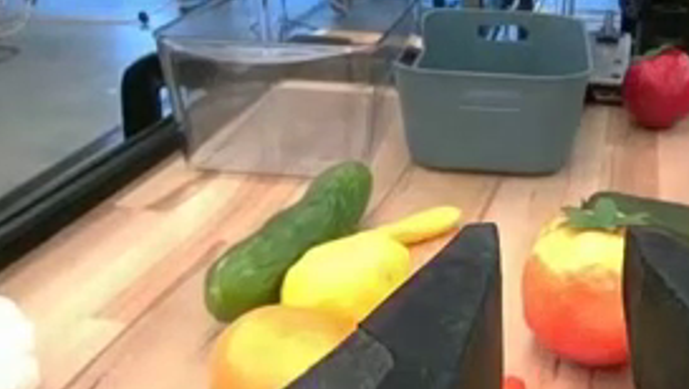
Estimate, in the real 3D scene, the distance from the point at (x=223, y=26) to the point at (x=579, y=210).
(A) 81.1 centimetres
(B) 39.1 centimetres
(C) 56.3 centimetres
(B) 39.1 centimetres

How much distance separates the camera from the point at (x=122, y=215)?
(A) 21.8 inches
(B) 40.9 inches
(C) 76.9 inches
(A) 21.8 inches

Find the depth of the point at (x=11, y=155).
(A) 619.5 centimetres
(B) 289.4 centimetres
(B) 289.4 centimetres

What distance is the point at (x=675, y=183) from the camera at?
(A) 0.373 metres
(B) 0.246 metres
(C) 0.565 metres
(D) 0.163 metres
(C) 0.565 metres

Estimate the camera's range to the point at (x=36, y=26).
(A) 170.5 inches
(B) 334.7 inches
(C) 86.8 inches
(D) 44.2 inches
(A) 170.5 inches

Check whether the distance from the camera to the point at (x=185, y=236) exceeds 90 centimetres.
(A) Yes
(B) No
(B) No

